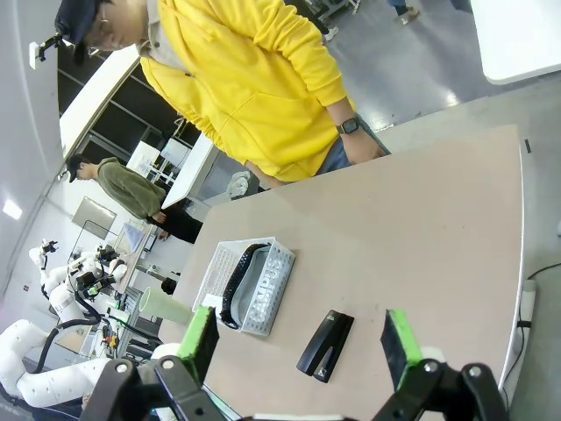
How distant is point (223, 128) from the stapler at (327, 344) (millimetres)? 587 millimetres
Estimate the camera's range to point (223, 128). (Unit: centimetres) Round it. Point (223, 128) sits about 80 centimetres away.
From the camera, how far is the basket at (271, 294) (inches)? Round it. About 26 inches.
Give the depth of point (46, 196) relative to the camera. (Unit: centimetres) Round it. Roughly 444 centimetres.
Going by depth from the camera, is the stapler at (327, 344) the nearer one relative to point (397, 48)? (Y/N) Y.
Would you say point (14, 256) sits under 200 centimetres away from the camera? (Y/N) N.
